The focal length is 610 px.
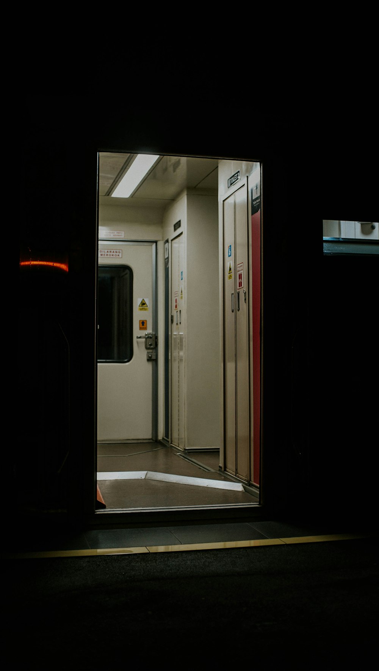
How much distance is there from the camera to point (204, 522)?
4059 mm

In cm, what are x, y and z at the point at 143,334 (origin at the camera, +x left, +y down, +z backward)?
(59, -1, -793)

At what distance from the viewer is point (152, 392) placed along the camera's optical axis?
785 centimetres

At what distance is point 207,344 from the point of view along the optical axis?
6.86 m

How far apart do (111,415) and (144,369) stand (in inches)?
28.2

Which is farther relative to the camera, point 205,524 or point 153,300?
point 153,300

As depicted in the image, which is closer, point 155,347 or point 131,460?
point 131,460

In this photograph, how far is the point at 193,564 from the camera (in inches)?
128

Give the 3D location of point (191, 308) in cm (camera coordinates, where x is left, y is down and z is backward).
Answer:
(-2, -30, -683)

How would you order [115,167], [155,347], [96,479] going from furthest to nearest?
[155,347]
[115,167]
[96,479]

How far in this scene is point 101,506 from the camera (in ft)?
13.3

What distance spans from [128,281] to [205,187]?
5.78 feet

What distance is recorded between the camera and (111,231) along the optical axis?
7848 mm

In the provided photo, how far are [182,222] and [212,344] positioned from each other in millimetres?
1436

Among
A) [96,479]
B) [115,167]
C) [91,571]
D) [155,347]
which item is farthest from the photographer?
[155,347]

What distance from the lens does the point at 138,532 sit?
12.6 feet

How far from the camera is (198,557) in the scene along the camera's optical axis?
3.37 meters

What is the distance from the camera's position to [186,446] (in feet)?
22.0

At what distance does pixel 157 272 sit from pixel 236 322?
2.76 metres

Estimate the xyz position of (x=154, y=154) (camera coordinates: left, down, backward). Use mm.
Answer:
(234, -1194, -4047)

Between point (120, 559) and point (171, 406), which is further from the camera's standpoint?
point (171, 406)

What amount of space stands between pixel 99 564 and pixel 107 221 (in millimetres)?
5345

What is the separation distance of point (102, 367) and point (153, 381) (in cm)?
68
